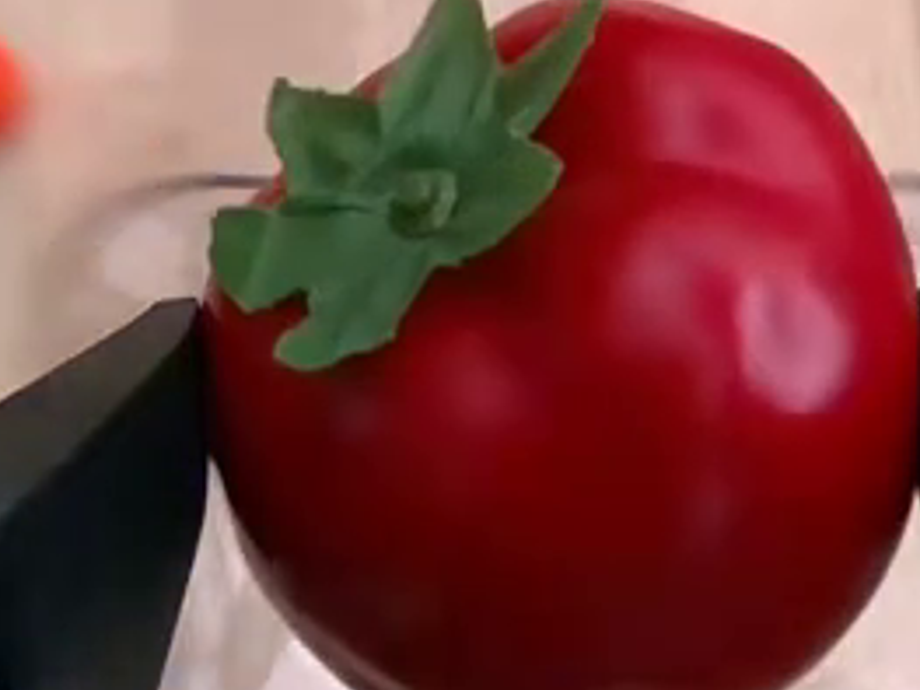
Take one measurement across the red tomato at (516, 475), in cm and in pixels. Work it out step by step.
True size: about 5.8 cm
Endpoints: (300, 632), (893, 203)
Size in pixels = sqrt((893 - 300)^2 + (632 - 203)^2) = 732 px
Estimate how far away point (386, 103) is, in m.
0.089
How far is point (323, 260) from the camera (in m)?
0.085
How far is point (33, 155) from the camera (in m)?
0.302
